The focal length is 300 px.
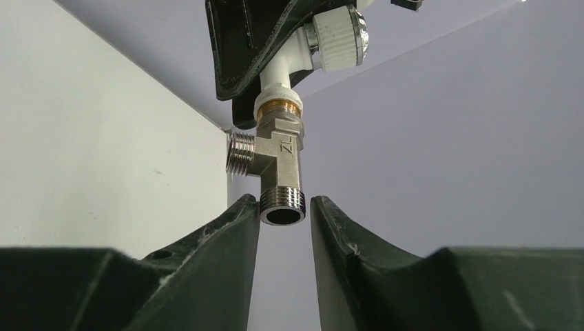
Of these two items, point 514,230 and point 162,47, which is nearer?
point 514,230

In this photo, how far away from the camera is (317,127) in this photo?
916mm

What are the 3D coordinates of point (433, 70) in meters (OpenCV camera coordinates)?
(0.388, -0.252, 0.797)

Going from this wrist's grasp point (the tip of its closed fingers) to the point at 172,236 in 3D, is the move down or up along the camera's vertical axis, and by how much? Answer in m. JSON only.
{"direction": "down", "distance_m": 0.148}

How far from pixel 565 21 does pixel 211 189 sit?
0.97 m

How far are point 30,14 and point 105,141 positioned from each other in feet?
0.84

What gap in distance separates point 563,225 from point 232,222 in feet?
2.29

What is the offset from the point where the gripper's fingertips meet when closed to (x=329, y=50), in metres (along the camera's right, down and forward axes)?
(0.027, -0.089, 0.036)

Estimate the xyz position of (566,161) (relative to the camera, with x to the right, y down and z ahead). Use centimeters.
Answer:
(54.8, -0.5, 58.2)

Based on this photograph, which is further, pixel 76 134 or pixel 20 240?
pixel 76 134

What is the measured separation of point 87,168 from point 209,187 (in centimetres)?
34.7

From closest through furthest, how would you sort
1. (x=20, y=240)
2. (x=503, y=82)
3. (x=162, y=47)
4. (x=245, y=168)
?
(x=245, y=168), (x=20, y=240), (x=503, y=82), (x=162, y=47)

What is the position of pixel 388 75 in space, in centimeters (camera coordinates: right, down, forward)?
(28.6, -25.7, 86.1)

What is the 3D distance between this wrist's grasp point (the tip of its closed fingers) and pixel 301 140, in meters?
0.03

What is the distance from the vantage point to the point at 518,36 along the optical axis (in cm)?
72.0

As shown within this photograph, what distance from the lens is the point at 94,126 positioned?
585mm

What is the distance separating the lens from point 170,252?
7.6 centimetres

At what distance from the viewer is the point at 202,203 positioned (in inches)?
32.02

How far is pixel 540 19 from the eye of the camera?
0.71 m

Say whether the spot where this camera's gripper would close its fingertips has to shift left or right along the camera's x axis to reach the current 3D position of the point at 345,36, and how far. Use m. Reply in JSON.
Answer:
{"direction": "right", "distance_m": 0.036}

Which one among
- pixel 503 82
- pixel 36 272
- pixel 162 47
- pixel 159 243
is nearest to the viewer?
pixel 36 272

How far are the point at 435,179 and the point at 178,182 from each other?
2.049ft

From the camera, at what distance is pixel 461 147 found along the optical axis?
0.69 m

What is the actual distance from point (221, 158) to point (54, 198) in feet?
1.70

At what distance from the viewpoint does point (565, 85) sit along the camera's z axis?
0.63 m

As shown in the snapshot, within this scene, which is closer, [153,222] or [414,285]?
[414,285]

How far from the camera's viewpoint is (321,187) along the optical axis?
82.9 centimetres
